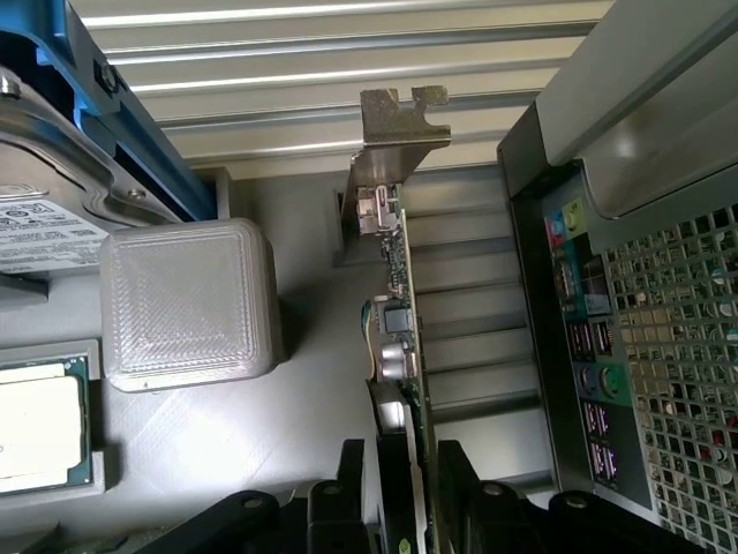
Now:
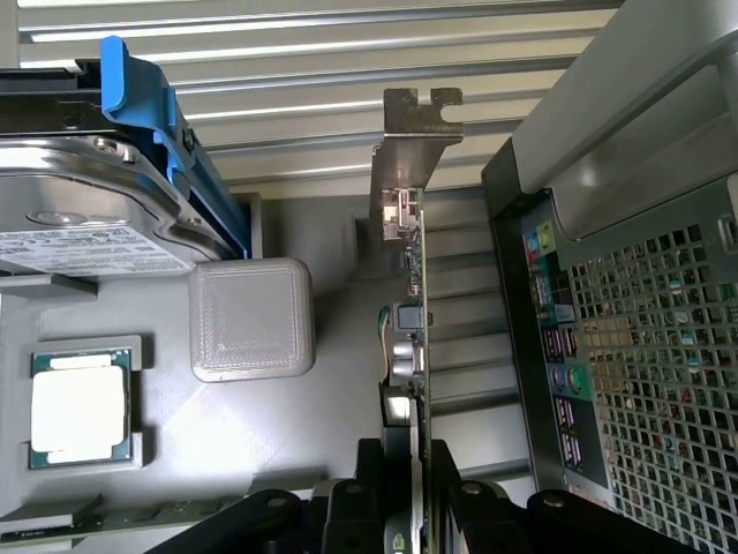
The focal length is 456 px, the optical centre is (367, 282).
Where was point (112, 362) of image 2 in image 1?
[66, 372]
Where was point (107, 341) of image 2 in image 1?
[58, 347]
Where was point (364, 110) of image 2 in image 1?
[356, 75]
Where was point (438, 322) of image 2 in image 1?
[444, 318]
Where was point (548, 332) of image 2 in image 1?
[574, 327]
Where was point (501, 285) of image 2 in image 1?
[520, 274]
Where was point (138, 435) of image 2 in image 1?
[99, 455]
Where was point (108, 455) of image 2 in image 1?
[64, 480]
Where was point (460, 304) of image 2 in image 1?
[470, 294]
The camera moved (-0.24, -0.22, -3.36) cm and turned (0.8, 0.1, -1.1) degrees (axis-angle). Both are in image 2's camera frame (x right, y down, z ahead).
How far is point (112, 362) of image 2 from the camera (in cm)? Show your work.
Same point in image 1: (66, 372)
Lens distortion: small
Without the rotation = (66, 372) rotated by (-0.8, -0.1, 1.1) degrees = (62, 373)
Disparity in x = 62 − 112 = -50 px
Pixels from centre = 62 − 367 = -305 px
Depth = (focal length × move right − pixels from centre × move ahead) ÷ disparity = (456 × (-0.24) − (-305) × (-3.36)) ÷ (-50) = (-109.44 − 1024.8) ÷ (-50) = -1134.24 ÷ (-50) = 22.7 cm
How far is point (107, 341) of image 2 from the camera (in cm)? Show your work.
Same point in image 1: (58, 347)
Lens distortion: small
Without the rotation = (58, 347) rotated by (-0.8, -0.1, 1.1) degrees = (55, 348)
Disparity in x = 55 − 107 = -52 px
Pixels from centre = 55 − 367 = -312 px
Depth = (focal length × move right − pixels from centre × move ahead) ÷ disparity = (456 × (-0.24) − (-312) × (-3.36)) ÷ (-52) = (-109.44 − 1048.32) ÷ (-52) = -1157.76 ÷ (-52) = 22.3 cm
